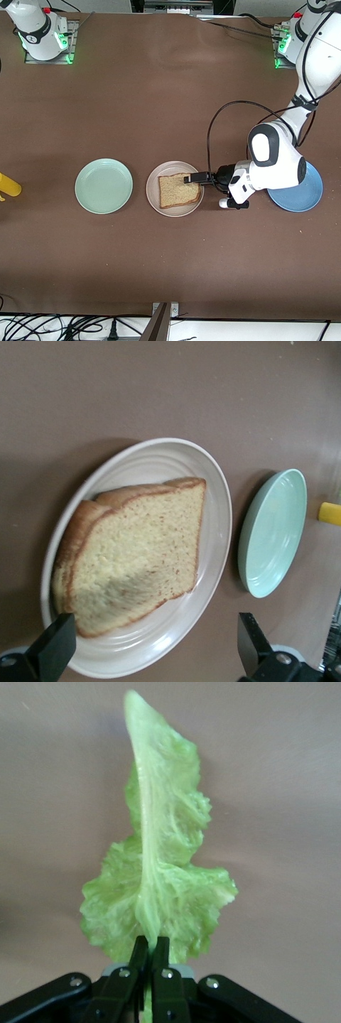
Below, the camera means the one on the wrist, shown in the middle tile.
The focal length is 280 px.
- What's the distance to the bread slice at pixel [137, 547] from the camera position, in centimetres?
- 20.7 centimetres
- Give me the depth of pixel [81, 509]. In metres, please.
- 0.175 metres
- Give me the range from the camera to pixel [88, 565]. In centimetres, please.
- 18.1 centimetres
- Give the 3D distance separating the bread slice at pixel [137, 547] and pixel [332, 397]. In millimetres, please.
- 530 millimetres
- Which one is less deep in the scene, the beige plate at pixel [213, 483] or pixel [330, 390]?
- The beige plate at pixel [213, 483]
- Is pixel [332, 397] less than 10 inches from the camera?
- No
